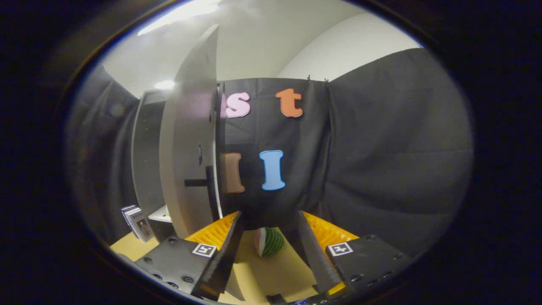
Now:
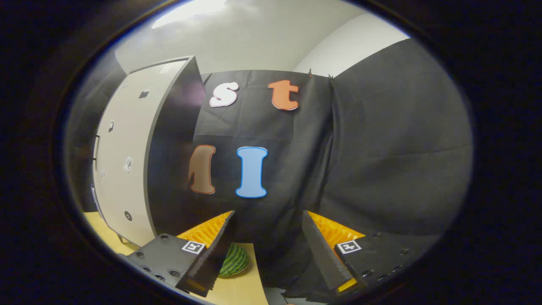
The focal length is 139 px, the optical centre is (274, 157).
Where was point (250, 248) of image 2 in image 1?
[279, 230]
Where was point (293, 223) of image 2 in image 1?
[307, 205]
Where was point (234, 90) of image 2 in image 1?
[246, 101]
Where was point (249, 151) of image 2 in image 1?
[269, 154]
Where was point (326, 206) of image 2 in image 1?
[329, 189]
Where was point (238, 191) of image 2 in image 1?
[263, 186]
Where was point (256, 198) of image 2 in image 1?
[278, 189]
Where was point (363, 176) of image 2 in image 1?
[356, 167]
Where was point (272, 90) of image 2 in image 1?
[279, 99]
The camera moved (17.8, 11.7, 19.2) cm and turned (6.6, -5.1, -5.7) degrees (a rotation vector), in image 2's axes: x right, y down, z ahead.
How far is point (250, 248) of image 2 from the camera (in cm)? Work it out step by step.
Same point in image 1: (279, 230)
Lens distortion: too large to triangulate
Depth by eye: about 63.7 cm
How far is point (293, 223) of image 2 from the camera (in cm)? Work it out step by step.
Same point in image 1: (307, 205)
Lens distortion: too large to triangulate
Depth by eye: about 71.9 cm
